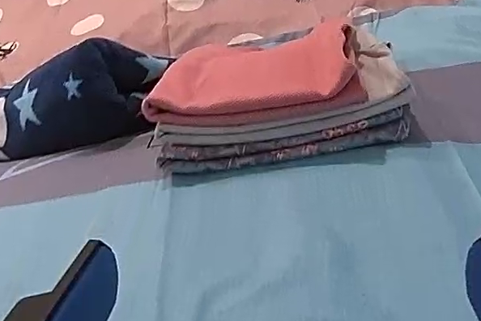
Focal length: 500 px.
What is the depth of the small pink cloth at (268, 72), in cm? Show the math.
Real size: about 18.7 cm
Edges: (145, 98), (354, 55)
Size in pixels = sqrt((354 - 145)^2 + (98 - 55)^2) = 213 px
Depth = focal length * real size / size in pixels = 500 * 18.7 / 213 = 43.9 cm
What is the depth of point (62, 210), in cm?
41.7
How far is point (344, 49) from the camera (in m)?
0.439
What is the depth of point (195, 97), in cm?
43.0
